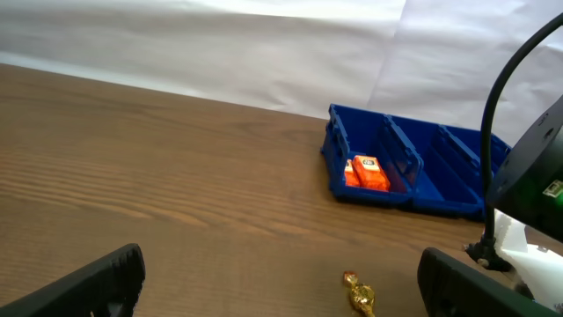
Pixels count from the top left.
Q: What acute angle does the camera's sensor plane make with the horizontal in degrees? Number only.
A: 58
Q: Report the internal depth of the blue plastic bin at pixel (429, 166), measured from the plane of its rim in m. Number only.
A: 0.078
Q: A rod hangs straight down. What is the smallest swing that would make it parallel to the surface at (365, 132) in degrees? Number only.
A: 2
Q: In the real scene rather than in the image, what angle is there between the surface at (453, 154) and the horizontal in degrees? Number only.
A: 88
